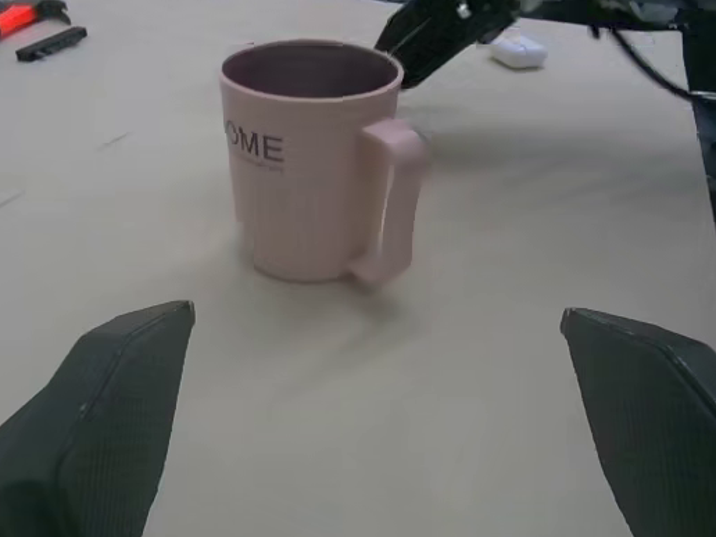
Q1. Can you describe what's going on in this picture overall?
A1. A pale pink mug with dark lettering stands on a light tabletop, with two dark gripper fingers in the lower corners of the view. Behind it, a black mechanical-looking device with a cable reaches in from the upper right, near a small white object. A red and black item and a small black bar lie at the upper left.

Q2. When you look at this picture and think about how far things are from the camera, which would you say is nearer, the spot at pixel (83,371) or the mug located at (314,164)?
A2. The spot at pixel (83,371).

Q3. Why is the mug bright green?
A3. It isn't green; it's pale pink.

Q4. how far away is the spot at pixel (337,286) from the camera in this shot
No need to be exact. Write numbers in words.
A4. Twenty-seven centimetres.

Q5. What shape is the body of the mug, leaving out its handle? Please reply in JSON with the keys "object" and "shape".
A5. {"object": "mug body", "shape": "roughly cylindrical, slightly narrower at the base"}

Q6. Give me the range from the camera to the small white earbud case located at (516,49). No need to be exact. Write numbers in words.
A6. Fifty centimetres.

